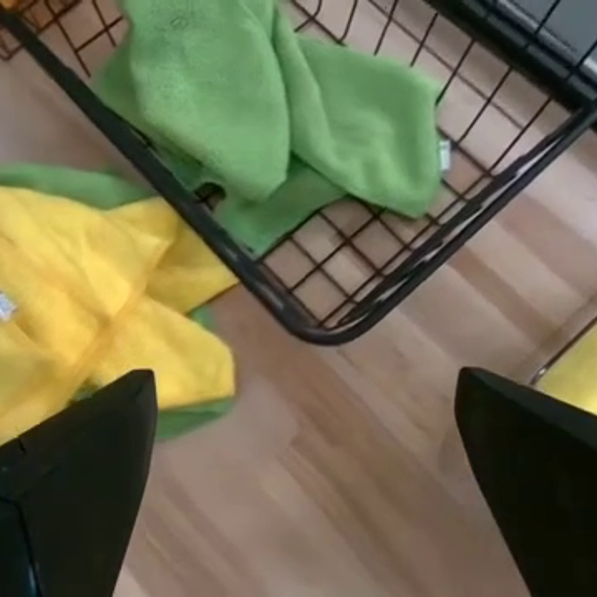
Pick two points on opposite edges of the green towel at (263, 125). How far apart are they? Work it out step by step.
Physical span ≈ 22.8 cm
Edge pixels: (115, 52), (427, 207)
Span in pixels = √((427 − 115)² + (207 − 52)²) = 348 px
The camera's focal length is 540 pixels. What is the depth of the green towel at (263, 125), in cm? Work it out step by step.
Depth = focal length × physical span ÷ span in pixels = 540 × 22.8 ÷ 348 = 35.4 cm
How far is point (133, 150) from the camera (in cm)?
23.9
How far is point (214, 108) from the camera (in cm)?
32.1
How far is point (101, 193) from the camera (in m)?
0.34
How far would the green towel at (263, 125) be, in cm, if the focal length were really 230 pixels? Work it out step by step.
Depth = focal length × physical span ÷ span in pixels = 230 × 22.8 ÷ 348 = 15.1 cm
